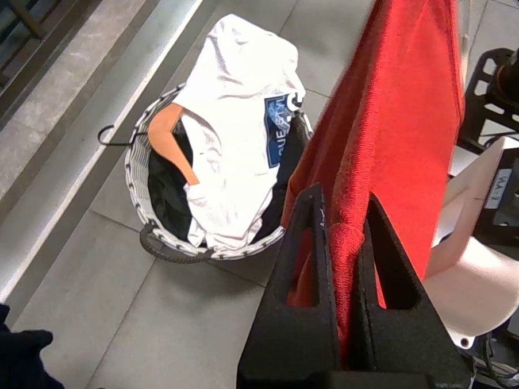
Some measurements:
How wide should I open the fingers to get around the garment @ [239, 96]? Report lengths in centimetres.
That'd be about 20.4 cm.
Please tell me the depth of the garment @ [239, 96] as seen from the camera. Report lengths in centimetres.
I'd say 71.1 cm.
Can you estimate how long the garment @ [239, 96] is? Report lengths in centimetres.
I'd guess 42.9 cm.
